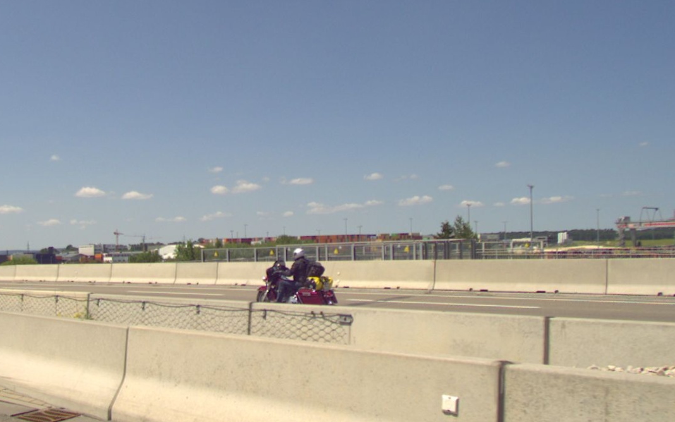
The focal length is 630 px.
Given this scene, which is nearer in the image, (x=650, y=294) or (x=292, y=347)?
(x=292, y=347)

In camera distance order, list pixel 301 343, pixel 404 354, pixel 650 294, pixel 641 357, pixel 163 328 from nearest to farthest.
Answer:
pixel 641 357, pixel 404 354, pixel 301 343, pixel 163 328, pixel 650 294

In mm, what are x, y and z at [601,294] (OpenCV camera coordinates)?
(8627, 2767, 22770)

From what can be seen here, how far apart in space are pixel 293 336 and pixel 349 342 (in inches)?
33.3

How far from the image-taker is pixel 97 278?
1502 inches

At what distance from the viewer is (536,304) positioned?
20685 millimetres

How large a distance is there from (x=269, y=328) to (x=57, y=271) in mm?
37942

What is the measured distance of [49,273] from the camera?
41.2m

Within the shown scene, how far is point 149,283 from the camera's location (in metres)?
35.4

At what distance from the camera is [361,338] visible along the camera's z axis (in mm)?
6968

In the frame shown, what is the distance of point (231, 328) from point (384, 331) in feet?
7.21

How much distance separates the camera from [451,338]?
6.44m

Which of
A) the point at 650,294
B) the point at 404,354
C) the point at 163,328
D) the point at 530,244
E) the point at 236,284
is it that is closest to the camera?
the point at 404,354

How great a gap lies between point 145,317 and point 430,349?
14.4 ft

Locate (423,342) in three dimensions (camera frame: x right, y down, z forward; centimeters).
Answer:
(85, 130, 660)

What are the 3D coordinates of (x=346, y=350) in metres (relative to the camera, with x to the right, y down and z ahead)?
(0.09, 1.50, 7.03)

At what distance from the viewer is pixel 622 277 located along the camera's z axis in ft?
74.1

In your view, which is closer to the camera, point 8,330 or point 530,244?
point 8,330

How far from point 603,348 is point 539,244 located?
42654mm

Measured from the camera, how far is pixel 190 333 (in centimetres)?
834

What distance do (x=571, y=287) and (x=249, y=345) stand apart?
59.5ft

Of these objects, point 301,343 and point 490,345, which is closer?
point 490,345

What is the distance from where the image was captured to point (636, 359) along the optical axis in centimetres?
561
